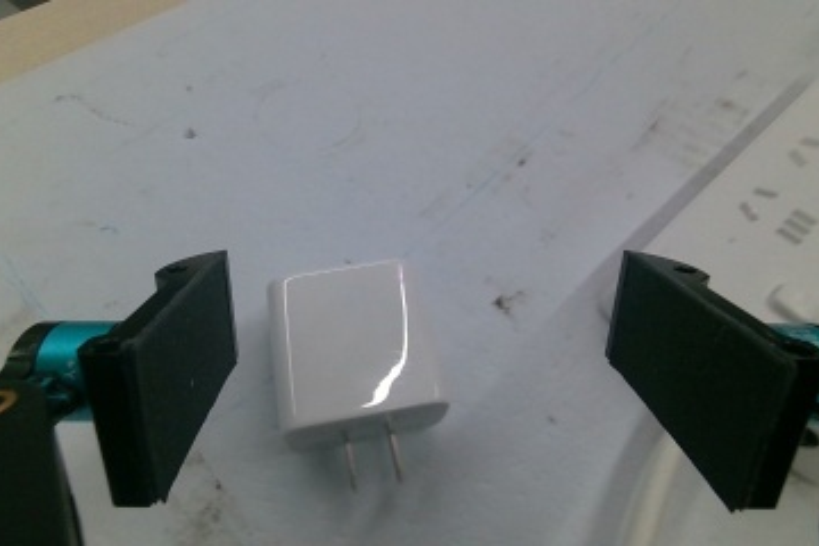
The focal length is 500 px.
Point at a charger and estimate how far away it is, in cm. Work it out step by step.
Position in the image: (356, 360)
Endpoints: (279, 388), (437, 364)
Size in the image = √((437 - 279)² + (388 - 364)²) = 160 px
Real size ≈ 4.3 cm
Depth = focal length × real size / size in the image = 500 × 4.3 / 160 = 13.4 cm
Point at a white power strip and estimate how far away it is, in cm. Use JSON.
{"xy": [765, 230], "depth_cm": 16.8}
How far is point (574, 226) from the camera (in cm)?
20.4
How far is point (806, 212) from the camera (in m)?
0.174
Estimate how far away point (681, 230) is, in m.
0.166
